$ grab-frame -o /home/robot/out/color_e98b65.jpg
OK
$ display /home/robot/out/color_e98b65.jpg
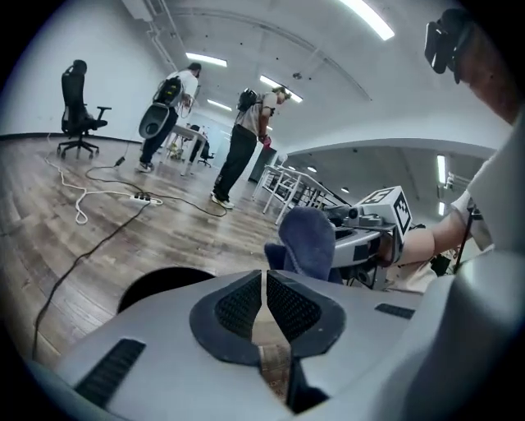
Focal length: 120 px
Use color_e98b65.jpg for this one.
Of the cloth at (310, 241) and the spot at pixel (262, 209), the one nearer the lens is the cloth at (310, 241).
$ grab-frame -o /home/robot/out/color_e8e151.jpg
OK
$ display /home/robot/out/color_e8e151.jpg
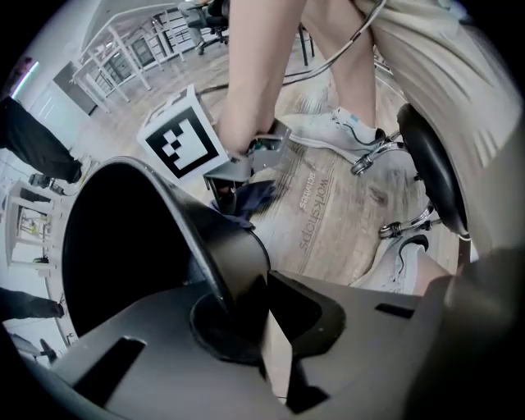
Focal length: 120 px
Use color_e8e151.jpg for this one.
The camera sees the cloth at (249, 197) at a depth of 0.24 meters.
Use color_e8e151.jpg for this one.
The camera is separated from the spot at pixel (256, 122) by 0.12 meters.
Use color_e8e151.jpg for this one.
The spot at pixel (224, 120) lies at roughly 0.11 meters from the camera.
